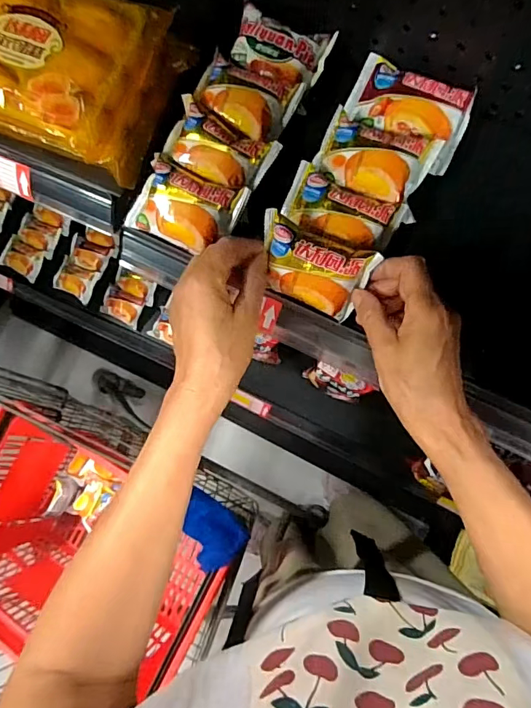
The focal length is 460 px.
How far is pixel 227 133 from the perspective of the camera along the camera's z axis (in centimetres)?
41.1

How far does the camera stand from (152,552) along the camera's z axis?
0.33m

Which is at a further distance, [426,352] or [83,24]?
[83,24]

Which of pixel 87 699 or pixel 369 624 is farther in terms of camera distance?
pixel 369 624

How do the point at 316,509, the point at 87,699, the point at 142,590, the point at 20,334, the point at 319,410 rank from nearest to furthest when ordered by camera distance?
the point at 87,699, the point at 142,590, the point at 319,410, the point at 316,509, the point at 20,334

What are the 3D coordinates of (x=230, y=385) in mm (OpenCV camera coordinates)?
(-27, 23, 350)

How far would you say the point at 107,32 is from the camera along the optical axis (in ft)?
1.28

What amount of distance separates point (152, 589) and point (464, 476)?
241 millimetres

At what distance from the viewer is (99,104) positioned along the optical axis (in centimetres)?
38.6

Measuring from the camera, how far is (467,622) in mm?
332

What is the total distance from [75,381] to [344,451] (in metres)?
0.85

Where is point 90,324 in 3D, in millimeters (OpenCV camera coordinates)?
(-404, -68, 1049)

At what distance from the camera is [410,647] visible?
0.33m

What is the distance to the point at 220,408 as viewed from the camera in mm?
350

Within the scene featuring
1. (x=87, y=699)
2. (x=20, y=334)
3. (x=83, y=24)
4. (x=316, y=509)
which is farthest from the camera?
(x=20, y=334)

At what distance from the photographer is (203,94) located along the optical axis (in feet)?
1.40

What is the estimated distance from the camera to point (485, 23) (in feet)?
1.17

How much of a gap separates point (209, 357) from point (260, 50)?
301 mm

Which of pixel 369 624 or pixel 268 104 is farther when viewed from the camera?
pixel 268 104

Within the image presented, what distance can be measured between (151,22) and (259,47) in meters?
0.10

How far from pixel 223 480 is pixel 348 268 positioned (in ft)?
2.10

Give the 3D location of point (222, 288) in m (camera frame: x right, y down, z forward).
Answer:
(-0.033, -0.051, 0.355)

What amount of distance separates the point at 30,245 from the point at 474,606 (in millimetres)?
1056
